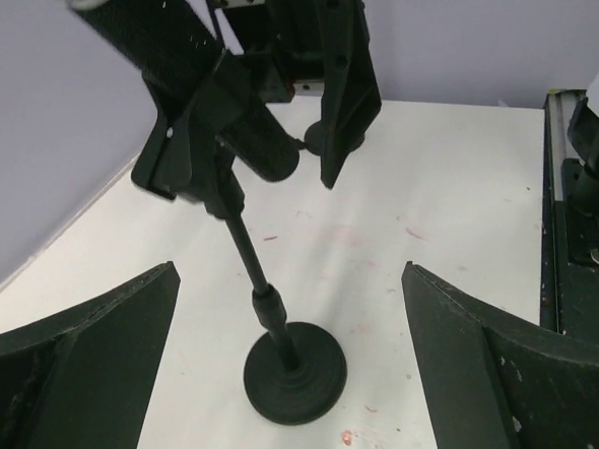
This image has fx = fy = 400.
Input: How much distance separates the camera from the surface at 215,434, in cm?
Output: Estimated at 39.2 centimetres.
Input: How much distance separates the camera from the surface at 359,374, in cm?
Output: Estimated at 41.1 centimetres.
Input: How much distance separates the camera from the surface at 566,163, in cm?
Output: Estimated at 56.7 centimetres.
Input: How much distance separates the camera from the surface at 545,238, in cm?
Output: Estimated at 49.2 centimetres.
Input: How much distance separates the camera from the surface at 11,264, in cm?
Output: Estimated at 61.8 centimetres.
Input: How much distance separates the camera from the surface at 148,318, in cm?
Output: Estimated at 12.5 centimetres.
